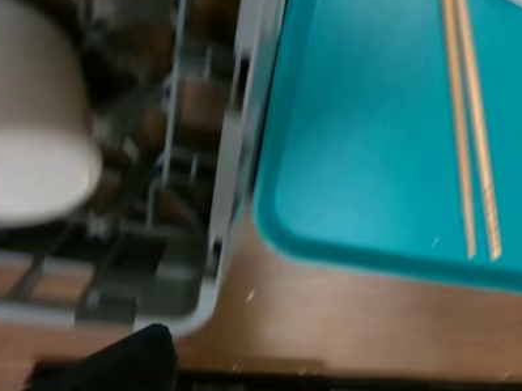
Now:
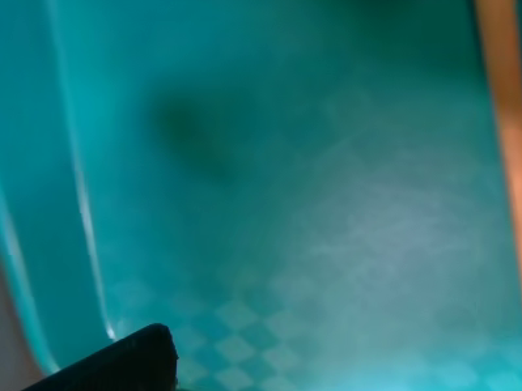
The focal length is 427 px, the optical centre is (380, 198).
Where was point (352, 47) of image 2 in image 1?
[408, 75]
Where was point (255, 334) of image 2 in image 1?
[347, 198]
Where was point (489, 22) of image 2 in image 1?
[452, 70]
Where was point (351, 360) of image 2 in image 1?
[388, 209]
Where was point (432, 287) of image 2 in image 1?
[425, 168]
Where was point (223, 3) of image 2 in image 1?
[368, 58]
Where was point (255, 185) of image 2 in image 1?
[364, 125]
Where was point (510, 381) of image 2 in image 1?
[453, 215]
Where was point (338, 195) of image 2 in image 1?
[395, 129]
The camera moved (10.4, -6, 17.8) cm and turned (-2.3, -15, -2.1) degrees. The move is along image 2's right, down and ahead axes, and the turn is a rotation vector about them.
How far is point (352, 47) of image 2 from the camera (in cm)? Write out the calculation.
In image 1: (408, 75)
Lens distortion: small
With the camera's turn undone = (408, 75) rotated by (2.3, 15, 2.1) degrees = (531, 52)
Parallax in x = 531 - 352 = 179 px
Pixels from centre = 531 - 380 = 151 px
Depth = (focal length * move right - pixels from centre * move ahead) / parallax = (427 * 10.4 - 151 * 17.8) / 179 = (4440.8 - 2687.8) / 179 = 1753 / 179 = 9.8 cm
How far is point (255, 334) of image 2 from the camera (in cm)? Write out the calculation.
In image 1: (347, 198)
Lens distortion: small
With the camera's turn undone = (347, 198) rotated by (2.3, 15, 2.1) degrees = (460, 181)
Parallax in x = 460 - 255 = 205 px
Pixels from centre = 460 - 380 = 80 px
Depth = (focal length * move right - pixels from centre * move ahead) / parallax = (427 * 10.4 - 80 * 17.8) / 205 = (4440.8 - 1424) / 205 = 3016.8 / 205 = 14.7 cm
